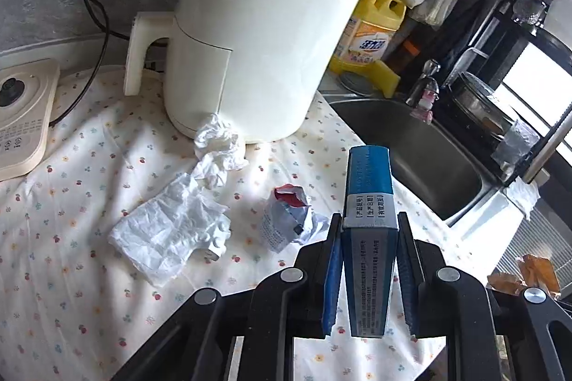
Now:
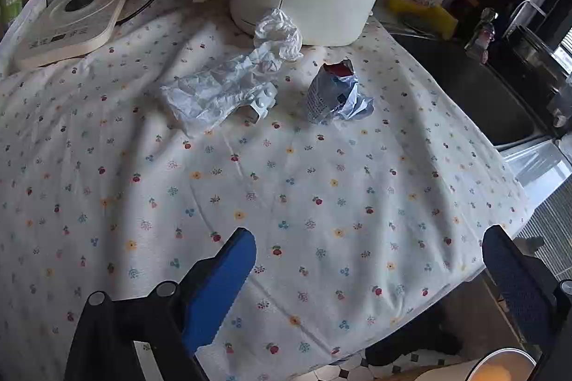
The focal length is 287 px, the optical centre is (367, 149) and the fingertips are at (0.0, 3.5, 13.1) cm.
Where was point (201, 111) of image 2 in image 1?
[161, 260]
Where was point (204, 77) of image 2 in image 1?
[153, 213]
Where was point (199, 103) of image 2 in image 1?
[156, 249]
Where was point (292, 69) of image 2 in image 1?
[239, 182]
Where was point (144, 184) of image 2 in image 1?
[131, 347]
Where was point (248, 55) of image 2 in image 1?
[192, 172]
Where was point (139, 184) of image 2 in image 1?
[127, 349]
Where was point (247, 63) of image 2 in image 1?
[193, 185]
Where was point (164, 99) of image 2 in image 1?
[120, 248]
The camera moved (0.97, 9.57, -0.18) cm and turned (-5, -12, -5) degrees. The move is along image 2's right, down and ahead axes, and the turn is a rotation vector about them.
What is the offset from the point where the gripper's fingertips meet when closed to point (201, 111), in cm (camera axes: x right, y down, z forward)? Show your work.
Same point in image 1: (161, 260)
Lens distortion: too large to triangulate
Depth by eye ≈ 22.4 cm
Right of the camera ≈ -14.8 cm
Down from the camera ≈ -3.4 cm
Offset = (right, down, depth) - fingertips = (-14.8, -3.4, 22.4) - (0.0, 3.5, 13.1) = (-14.8, -6.9, 9.3) cm
Would closing now pinch that exact spot? no
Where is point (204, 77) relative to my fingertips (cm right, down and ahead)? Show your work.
Same point in image 1: (153, 213)
Lens distortion: too large to triangulate
Depth by eye ≈ 25.0 cm
Right of the camera ≈ -16.5 cm
Down from the camera ≈ -7.2 cm
Offset = (right, down, depth) - fingertips = (-16.5, -7.2, 25.0) - (0.0, 3.5, 13.1) = (-16.5, -10.7, 11.9) cm
Would closing now pinch that exact spot? no
